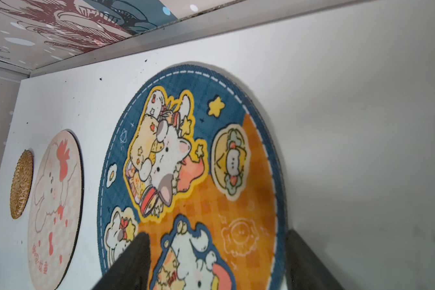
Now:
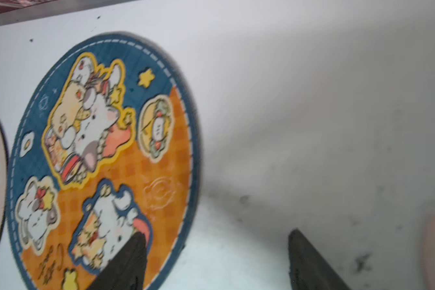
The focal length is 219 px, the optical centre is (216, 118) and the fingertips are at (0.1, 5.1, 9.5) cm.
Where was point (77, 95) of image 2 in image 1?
[151, 128]
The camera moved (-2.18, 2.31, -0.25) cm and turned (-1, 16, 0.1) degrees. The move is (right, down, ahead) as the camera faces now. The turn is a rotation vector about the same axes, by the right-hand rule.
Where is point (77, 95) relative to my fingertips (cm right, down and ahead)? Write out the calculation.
Same point in image 1: (151, 128)
Lens distortion: small, but non-square pixels can throw off triangulation
Depth by eye ≈ 16.8 cm
Right of the camera ≈ -10.7 cm
Down from the camera ≈ -1.6 cm
Offset = (right, down, depth) - fingertips = (-10.7, -1.6, 16.8) - (0.1, 5.1, 9.5) = (-10.8, -6.7, 7.3) cm
Is that point where the fingertips would close? no
